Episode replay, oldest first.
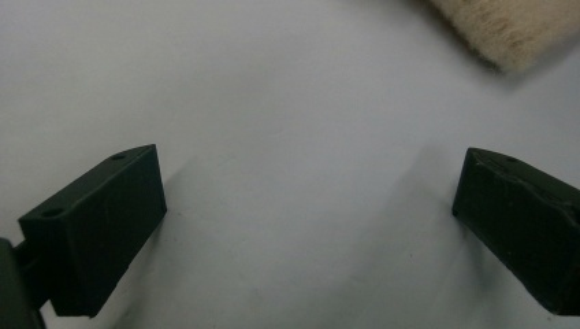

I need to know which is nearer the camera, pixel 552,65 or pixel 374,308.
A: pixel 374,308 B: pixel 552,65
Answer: A
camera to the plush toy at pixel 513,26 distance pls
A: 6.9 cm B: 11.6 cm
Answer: B
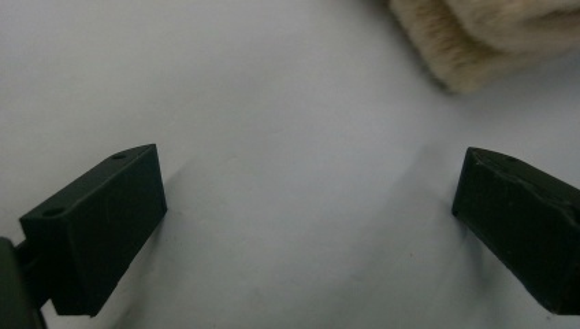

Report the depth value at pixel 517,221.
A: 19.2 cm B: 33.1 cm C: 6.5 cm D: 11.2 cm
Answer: C
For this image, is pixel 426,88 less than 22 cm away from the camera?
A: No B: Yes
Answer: B
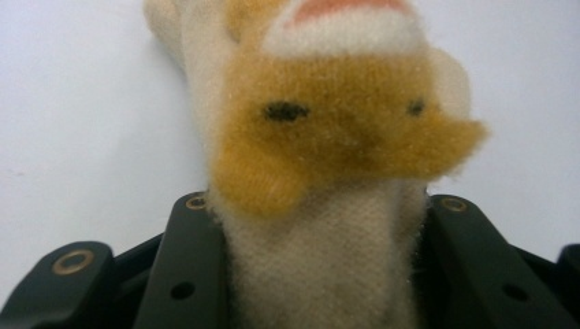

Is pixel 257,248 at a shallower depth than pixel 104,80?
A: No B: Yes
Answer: B
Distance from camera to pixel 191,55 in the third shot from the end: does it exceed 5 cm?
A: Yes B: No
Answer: A
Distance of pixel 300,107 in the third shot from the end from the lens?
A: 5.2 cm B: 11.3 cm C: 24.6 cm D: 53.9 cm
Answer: B
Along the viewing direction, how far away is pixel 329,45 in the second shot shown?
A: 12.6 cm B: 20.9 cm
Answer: A
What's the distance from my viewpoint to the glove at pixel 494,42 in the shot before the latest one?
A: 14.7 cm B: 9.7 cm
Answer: B
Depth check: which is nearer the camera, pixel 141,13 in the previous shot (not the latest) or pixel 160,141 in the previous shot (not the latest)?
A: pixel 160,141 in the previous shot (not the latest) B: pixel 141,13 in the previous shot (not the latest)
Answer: A
